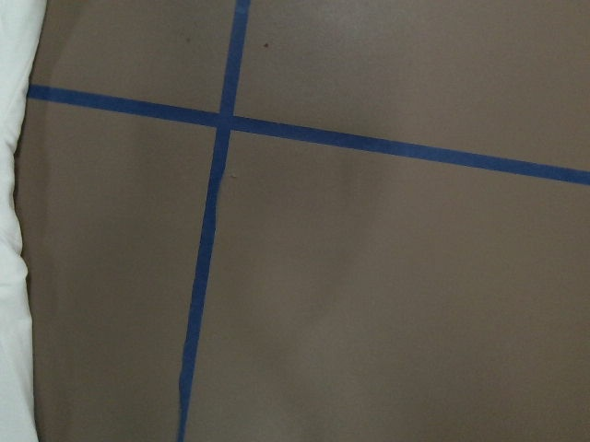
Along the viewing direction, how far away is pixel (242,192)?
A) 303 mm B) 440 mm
A) 303 mm
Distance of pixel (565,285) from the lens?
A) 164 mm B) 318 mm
B) 318 mm
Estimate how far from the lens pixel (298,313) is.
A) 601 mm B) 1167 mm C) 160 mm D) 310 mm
D) 310 mm
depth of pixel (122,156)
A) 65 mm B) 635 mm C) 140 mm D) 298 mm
D) 298 mm
